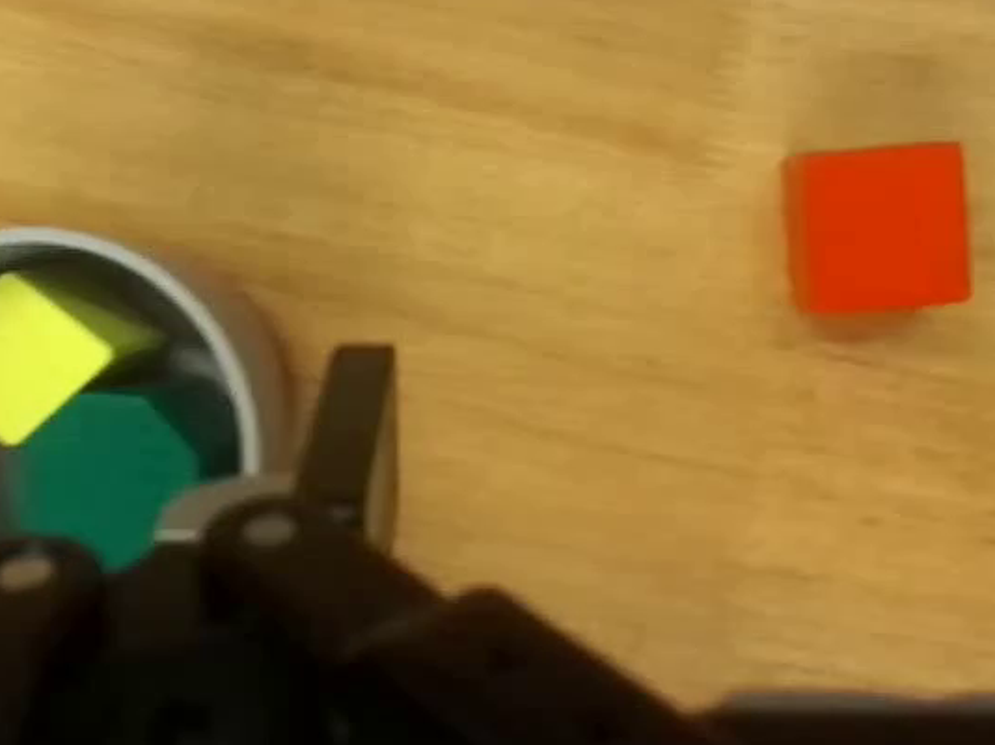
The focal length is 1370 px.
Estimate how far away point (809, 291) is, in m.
0.281
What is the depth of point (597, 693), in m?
0.088
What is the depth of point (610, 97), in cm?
30.5
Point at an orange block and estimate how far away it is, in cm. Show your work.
Pixel: (880, 230)
Edge pixels: (787, 239), (969, 224)
Size in the image = sqrt((969 - 787)**2 + (239 - 224)**2) = 183 px
Actual size ~ 3.6 cm
Distance = focal length * actual size / size in the image = 1370 * 3.6 / 183 = 27.0 cm
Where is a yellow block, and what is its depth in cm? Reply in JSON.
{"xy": [12, 360], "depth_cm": 27.4}
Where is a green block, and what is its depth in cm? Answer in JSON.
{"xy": [107, 474], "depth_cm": 27.2}
